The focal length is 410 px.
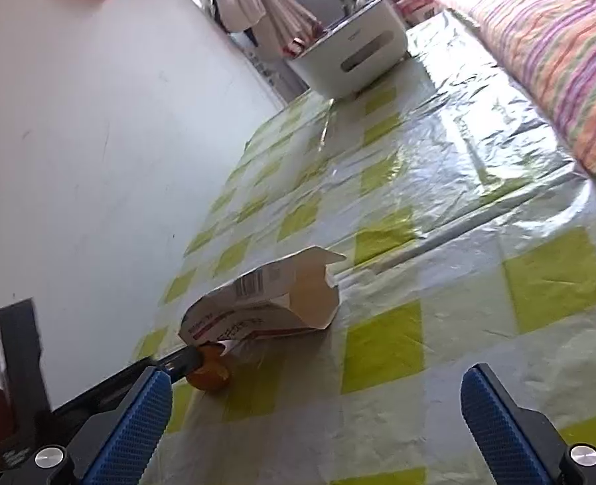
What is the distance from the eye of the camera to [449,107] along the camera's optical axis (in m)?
0.414

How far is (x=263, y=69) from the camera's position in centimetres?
168.8

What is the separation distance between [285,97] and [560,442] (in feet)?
5.899

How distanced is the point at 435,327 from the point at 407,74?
490 millimetres

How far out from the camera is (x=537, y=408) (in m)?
0.144

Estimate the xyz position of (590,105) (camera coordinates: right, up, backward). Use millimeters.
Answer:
(258, 127, -280)

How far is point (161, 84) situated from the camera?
110.1 centimetres

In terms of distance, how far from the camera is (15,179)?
645 mm

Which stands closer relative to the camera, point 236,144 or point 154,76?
point 154,76

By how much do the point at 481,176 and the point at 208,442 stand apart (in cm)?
29.2

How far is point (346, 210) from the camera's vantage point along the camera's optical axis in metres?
0.399

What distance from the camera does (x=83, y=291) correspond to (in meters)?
0.690

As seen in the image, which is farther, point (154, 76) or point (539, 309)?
point (154, 76)

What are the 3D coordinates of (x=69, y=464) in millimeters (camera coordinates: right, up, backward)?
(-48, -45, -66)

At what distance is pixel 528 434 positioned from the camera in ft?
0.237

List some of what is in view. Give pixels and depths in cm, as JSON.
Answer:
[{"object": "peel", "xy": [210, 371], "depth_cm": 30.8}]

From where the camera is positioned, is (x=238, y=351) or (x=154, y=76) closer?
(x=238, y=351)

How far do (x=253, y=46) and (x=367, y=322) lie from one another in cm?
176.2
